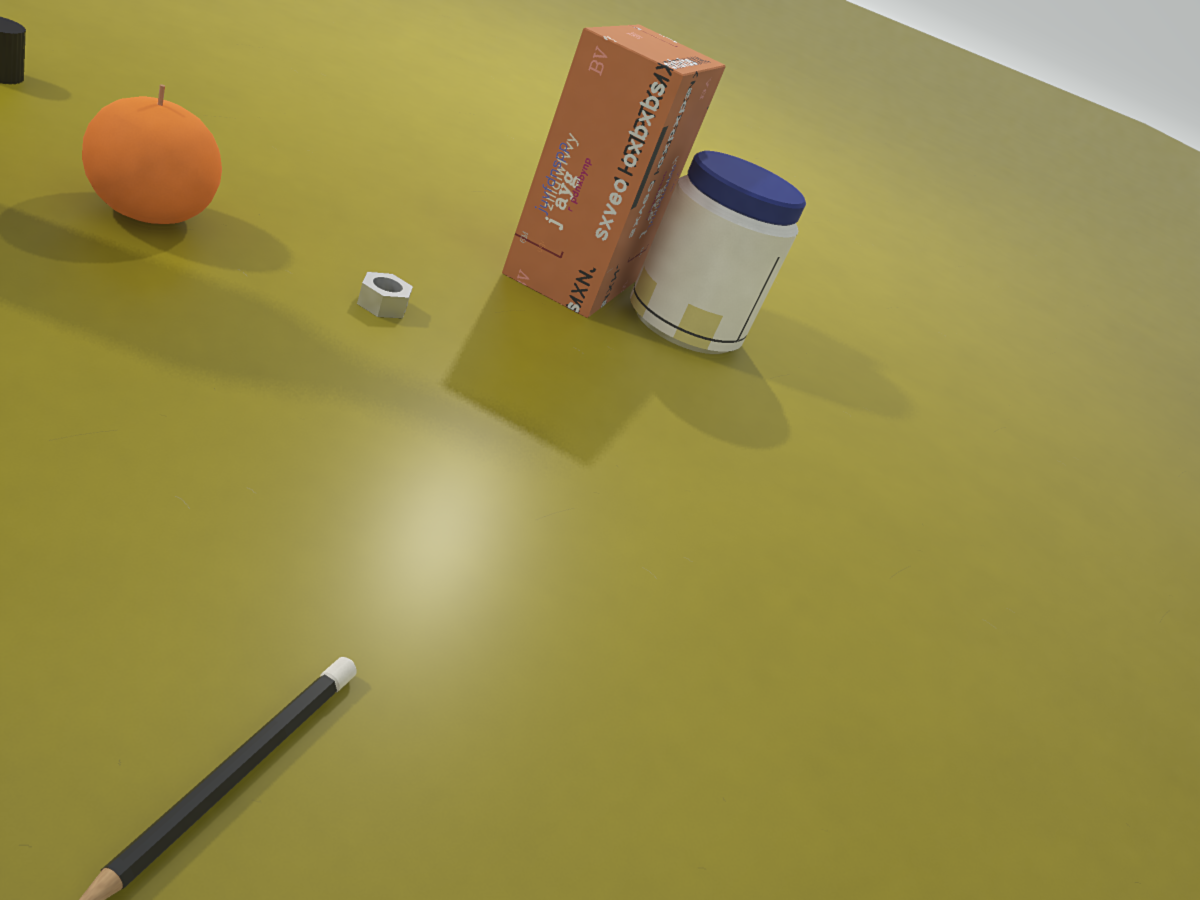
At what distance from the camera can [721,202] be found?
0.584 m

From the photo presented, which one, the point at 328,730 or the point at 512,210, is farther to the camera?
the point at 512,210

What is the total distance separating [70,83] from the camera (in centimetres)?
62.8

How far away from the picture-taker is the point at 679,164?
63.9cm

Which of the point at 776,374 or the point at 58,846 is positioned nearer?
the point at 58,846

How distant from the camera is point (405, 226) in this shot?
634 millimetres

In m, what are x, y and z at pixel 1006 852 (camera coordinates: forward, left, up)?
(0.363, -0.154, -0.153)

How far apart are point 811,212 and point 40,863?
0.965m

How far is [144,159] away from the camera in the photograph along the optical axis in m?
0.477

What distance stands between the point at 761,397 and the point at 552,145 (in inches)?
8.03

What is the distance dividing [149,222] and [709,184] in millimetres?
319

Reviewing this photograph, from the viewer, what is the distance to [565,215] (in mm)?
595

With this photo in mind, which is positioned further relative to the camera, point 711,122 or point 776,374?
point 711,122

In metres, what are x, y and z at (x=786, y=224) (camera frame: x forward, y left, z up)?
(0.597, -0.116, 0.141)

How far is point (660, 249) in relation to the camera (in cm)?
62.0

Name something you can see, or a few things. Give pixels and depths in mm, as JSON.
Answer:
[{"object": "nut", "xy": [384, 295], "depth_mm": 516}]

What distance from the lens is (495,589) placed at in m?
0.380

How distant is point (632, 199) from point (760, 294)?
0.358ft
